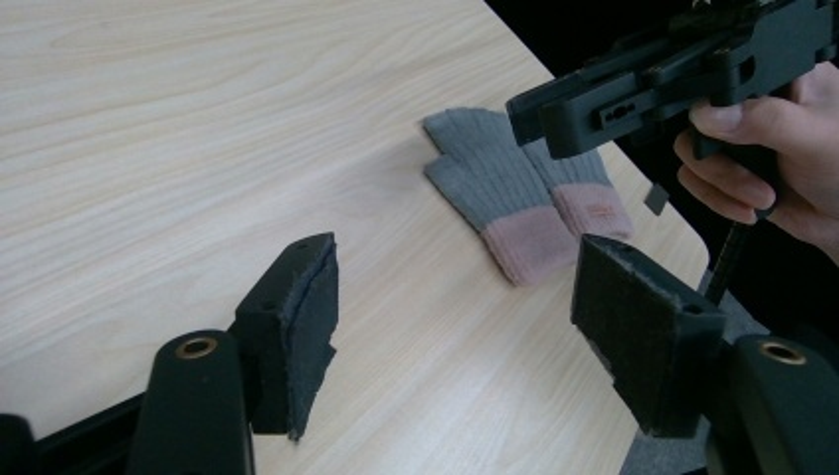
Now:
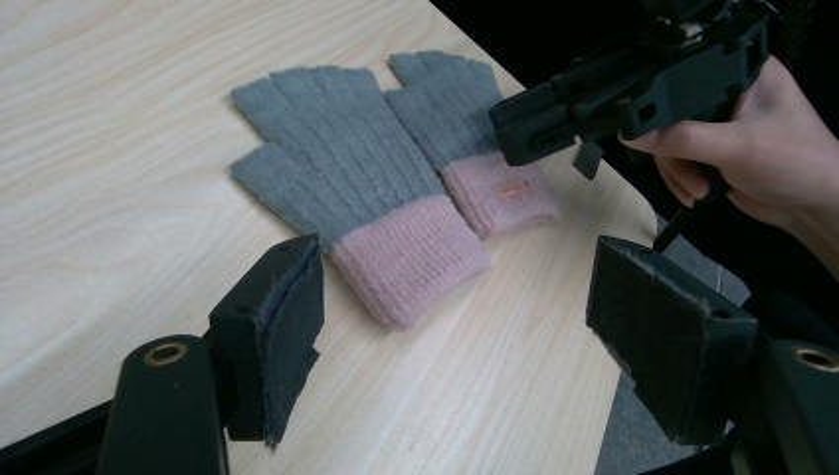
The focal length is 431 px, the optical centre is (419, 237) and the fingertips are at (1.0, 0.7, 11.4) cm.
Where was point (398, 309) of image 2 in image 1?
[526, 271]
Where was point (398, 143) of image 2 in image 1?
[524, 167]
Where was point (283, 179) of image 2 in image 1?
[455, 179]
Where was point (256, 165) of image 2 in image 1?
[438, 167]
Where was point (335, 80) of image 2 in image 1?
[484, 118]
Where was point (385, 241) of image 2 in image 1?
[518, 228]
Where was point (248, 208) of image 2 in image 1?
[431, 195]
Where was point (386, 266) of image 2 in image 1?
[519, 244]
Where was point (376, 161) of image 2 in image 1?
[511, 177]
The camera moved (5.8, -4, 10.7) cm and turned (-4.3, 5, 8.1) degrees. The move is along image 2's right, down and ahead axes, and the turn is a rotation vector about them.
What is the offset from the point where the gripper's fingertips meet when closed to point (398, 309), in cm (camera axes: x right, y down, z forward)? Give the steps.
Same point in image 1: (526, 271)
Lens distortion: small
Without the rotation = (526, 271) rotated by (4.3, -5, -8.1) degrees = (488, 226)
Disparity in x = 488 - 398 = 90 px
Pixels from centre = 488 - 419 = 69 px
Depth = (focal length · move right - pixels from centre · move ahead) / disparity = (431 · 5.8 - 69 · 10.7) / 90 = (2499.8 - 738.3) / 90 = 1761.5 / 90 = 19.6 cm
Right of the camera = (x - centre x) · depth / focal length = (398 - 419) · 19.6 / 431 = -1.0 cm
Down from the camera = (y - centre y) · depth / focal length = (309 - 237) · 19.6 / 431 = 3.3 cm
From the fingertips = (right, down, depth) - fingertips = (-1.0, 3.3, 19.6) - (1.0, 0.7, 11.4) = (-2.0, 2.6, 8.2) cm
If I closed now, would that point be between the fingertips? no
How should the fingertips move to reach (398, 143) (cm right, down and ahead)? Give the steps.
Same point in image 1: (524, 167)
Lens distortion: small
Without the rotation = (524, 167) rotated by (4.3, -5, -8.1) degrees = (473, 123)
Disparity in x = 473 - 398 = 75 px
Pixels from centre = 473 - 419 = 54 px
Depth = (focal length · move right - pixels from centre · move ahead) / disparity = (431 · 5.8 - 54 · 10.7) / 75 = (2499.8 - 577.8) / 75 = 1922 / 75 = 25.6 cm
Right of the camera = (x - centre x) · depth / focal length = (398 - 419) · 25.6 / 431 = -1.2 cm
Down from the camera = (y - centre y) · depth / focal length = (143 - 237) · 25.6 / 431 = -5.6 cm
From the fingertips = (right, down, depth) - fingertips = (-1.2, -5.6, 25.6) - (1.0, 0.7, 11.4) = (-2.2, -6.3, 14.2) cm
If I closed now, would that point be between the fingertips? no
